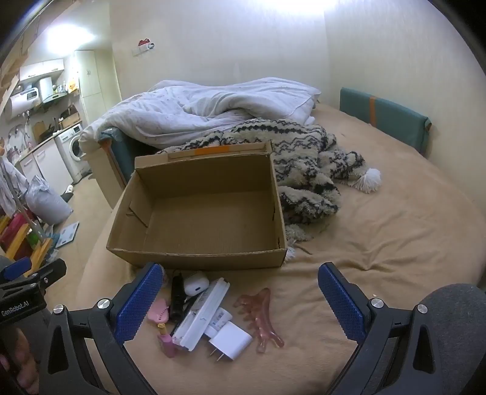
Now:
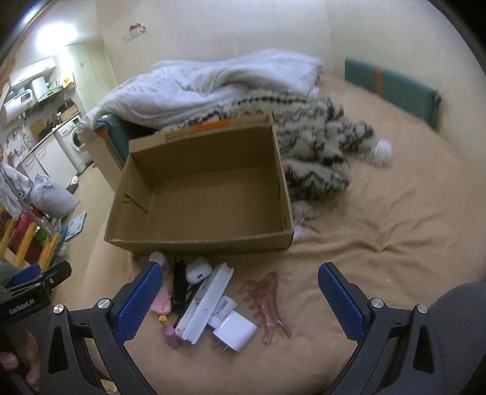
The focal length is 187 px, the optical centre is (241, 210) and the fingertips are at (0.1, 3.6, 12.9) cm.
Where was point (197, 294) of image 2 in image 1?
[194, 305]
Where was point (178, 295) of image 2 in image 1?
[176, 306]
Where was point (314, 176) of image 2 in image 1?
[306, 201]
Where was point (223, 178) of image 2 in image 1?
[221, 200]
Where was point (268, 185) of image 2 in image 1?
[264, 208]
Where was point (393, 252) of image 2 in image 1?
[380, 270]
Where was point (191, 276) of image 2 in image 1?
[189, 289]
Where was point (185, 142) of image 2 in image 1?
[186, 163]
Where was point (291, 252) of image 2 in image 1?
[283, 270]
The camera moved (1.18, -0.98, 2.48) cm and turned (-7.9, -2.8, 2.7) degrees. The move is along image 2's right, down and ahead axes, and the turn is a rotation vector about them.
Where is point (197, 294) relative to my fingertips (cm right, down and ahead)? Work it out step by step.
Same point in image 1: (194, 305)
Lens distortion: too large to triangulate
Depth ≈ 24.1 cm
Right of the camera ≈ -6.3 cm
Down from the camera ≈ 11.8 cm
Offset = (right, down, depth) - fingertips = (-6.3, 11.8, 24.1) - (0.1, 3.6, 12.9) = (-6.4, 8.2, 11.2) cm
Between the fingers? no
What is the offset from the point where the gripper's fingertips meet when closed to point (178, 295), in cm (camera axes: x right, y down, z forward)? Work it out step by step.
Same point in image 1: (176, 306)
Lens distortion: too large to triangulate
Depth ≈ 24.1 cm
Right of the camera ≈ -9.2 cm
Down from the camera ≈ 12.3 cm
Offset = (right, down, depth) - fingertips = (-9.2, 12.3, 24.1) - (0.1, 3.6, 12.9) = (-9.3, 8.7, 11.2) cm
Between the fingers? no
